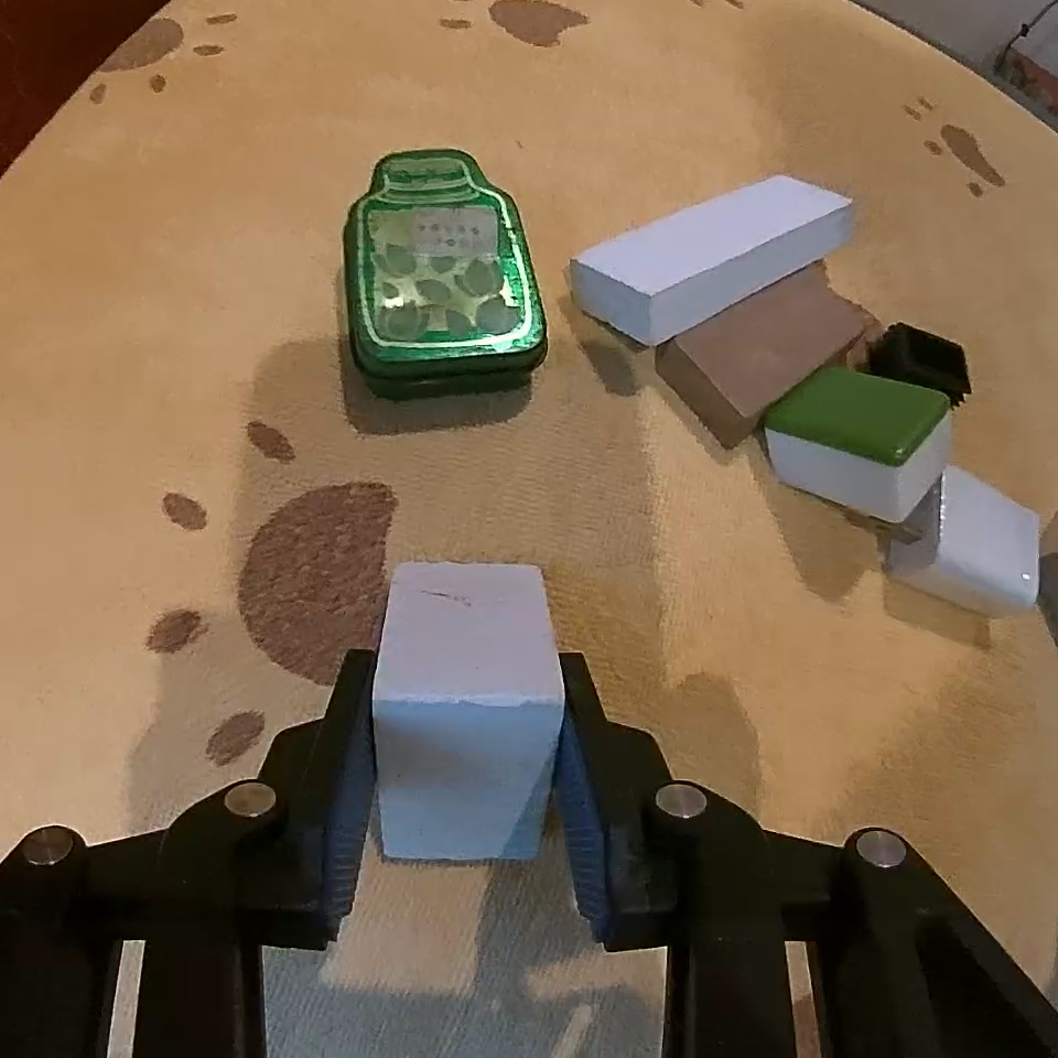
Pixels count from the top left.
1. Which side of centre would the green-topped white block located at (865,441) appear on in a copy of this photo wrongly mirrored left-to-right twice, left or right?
right
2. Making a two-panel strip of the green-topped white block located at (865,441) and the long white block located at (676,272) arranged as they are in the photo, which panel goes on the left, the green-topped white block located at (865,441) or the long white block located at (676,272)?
the long white block
